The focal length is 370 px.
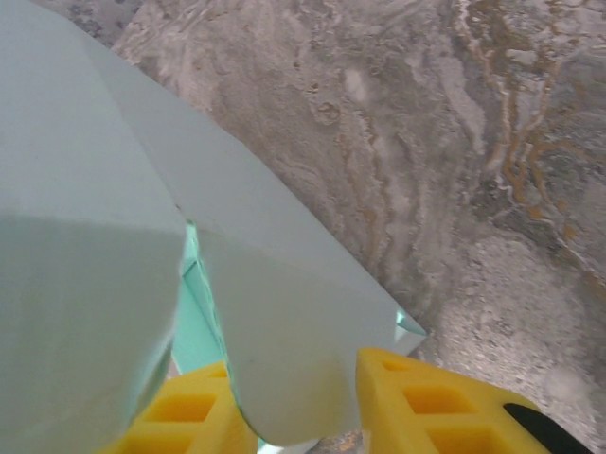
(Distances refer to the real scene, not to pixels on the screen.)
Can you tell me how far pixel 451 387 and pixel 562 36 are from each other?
0.198m

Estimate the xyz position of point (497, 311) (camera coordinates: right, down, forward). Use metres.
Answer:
(0.083, 0.036, 0.158)

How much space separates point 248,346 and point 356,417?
0.051m

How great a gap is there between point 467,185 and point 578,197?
46 millimetres

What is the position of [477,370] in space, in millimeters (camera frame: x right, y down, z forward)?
(73, 60, 155)

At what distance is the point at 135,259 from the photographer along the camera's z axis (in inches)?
2.21

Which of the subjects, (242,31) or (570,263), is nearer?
(570,263)

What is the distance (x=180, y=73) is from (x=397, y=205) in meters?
0.299

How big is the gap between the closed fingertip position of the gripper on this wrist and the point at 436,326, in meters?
0.097

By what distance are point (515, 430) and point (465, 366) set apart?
113 millimetres

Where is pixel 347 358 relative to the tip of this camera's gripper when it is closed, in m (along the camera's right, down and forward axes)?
(0.011, 0.001, 0.008)

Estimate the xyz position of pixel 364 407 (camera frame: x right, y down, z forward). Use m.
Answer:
(0.014, 0.041, 0.084)

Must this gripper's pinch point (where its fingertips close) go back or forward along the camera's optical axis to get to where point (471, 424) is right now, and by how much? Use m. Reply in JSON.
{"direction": "back", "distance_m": 0.035}

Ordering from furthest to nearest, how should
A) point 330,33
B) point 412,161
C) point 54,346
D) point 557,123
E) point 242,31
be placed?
point 242,31
point 330,33
point 412,161
point 557,123
point 54,346

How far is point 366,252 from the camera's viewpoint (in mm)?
202

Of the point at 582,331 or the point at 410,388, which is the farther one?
the point at 582,331

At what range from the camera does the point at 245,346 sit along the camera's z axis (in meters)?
0.073

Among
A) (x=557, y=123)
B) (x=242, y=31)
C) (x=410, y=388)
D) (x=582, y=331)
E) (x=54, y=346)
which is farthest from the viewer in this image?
(x=242, y=31)

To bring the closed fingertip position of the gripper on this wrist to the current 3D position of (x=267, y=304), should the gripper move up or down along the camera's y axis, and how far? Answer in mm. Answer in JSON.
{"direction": "up", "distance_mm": 19}

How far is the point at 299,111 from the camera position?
0.268 meters

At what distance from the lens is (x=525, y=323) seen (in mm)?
152

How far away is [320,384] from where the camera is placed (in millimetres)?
93

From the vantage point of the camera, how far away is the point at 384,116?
226 millimetres

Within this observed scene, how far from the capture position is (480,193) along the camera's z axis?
17.9 cm

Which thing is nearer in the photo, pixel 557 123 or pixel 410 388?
pixel 410 388

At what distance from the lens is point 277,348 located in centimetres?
8.0
